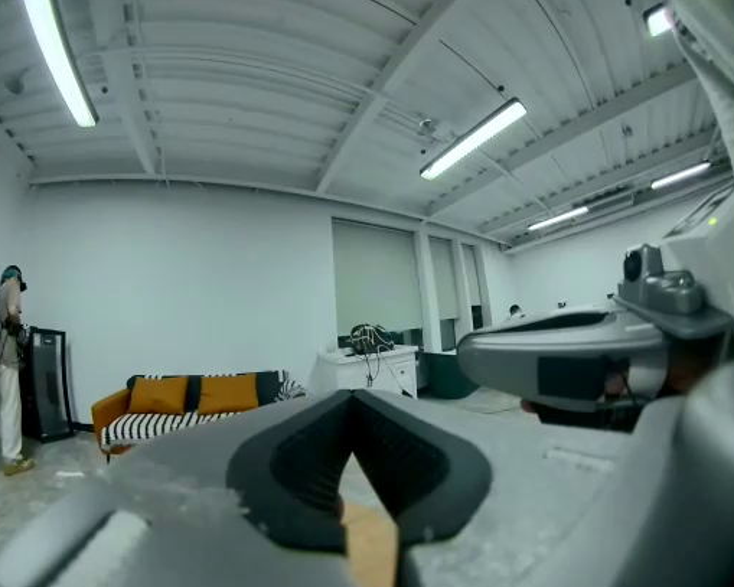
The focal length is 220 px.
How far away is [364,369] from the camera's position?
2.046 m

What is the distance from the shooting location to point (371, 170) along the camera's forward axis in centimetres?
229.7

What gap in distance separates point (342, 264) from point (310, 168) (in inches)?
47.54

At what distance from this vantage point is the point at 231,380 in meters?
1.689

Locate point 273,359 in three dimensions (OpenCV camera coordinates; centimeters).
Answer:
(-93.9, 68.7, 204.2)

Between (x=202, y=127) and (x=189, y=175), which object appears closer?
(x=202, y=127)

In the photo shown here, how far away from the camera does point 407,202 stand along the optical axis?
3.079 m

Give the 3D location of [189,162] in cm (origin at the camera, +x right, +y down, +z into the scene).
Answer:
(-185.0, -138.1, 161.8)

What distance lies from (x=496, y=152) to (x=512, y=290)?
3267mm

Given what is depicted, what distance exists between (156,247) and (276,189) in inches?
55.28

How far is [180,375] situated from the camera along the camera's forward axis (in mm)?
1514

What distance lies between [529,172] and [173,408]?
15.063ft

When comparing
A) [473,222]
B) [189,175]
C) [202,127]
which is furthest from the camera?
[473,222]

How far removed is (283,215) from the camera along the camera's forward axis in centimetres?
226.5

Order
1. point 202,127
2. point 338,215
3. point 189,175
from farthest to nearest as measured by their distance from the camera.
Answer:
point 338,215, point 189,175, point 202,127

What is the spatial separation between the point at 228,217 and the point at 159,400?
1.867 metres

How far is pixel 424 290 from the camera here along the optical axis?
126.60 inches

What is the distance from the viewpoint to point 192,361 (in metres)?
1.627

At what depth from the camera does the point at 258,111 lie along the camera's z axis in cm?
131.3

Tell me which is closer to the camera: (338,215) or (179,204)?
(179,204)

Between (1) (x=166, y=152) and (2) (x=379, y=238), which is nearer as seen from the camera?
(1) (x=166, y=152)

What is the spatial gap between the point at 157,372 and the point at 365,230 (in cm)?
290.6

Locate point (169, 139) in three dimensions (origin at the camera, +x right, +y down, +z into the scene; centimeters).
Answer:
(-181.7, -143.6, 125.8)
